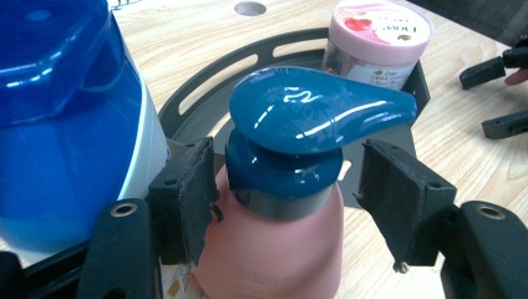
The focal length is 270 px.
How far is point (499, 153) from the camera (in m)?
0.258
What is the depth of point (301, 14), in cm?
41.5
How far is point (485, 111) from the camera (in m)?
0.295
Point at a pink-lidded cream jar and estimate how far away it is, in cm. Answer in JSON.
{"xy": [380, 33], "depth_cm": 24.6}
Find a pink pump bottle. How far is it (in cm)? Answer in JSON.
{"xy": [303, 111], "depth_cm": 6.9}
